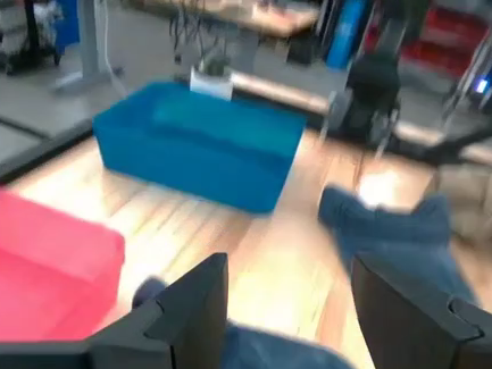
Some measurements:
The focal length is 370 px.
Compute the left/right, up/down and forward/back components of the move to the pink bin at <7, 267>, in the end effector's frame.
0.242 m to the left, then 0.110 m down, then 0.198 m forward.
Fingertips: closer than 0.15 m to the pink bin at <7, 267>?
No.
